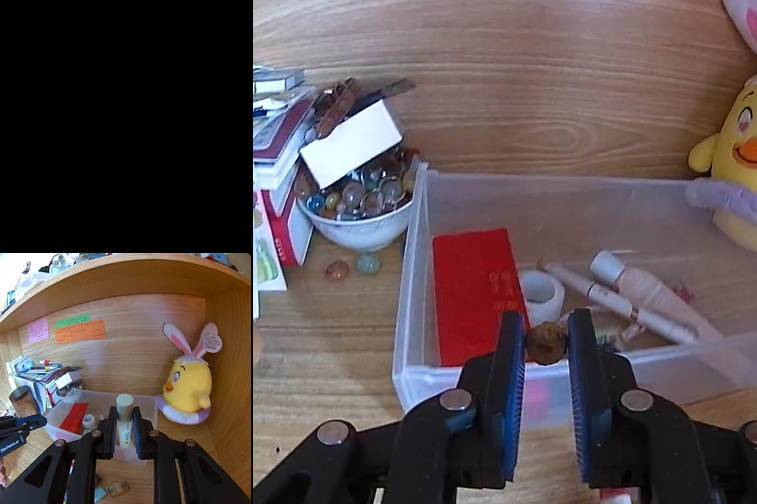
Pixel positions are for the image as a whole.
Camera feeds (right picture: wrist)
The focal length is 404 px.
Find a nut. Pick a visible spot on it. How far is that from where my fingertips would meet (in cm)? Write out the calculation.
Where the fingertips would meet: at (547, 325), depth ≈ 13.1 cm
Nut: at (546, 338), depth ≈ 12.4 cm
Forward = object depth − fingertip depth = 12.4 − 13.1 = -0.7 cm
Right of the fingertips ≈ 0.0 cm
Down from the fingertips ≈ 0.3 cm
Distance = √(forward² + right² + down²) = √((-0.7)² + 0.0² + 0.3²) = 0.8 cm
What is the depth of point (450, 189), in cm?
27.7
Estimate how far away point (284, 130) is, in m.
0.226
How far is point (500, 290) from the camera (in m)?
0.245
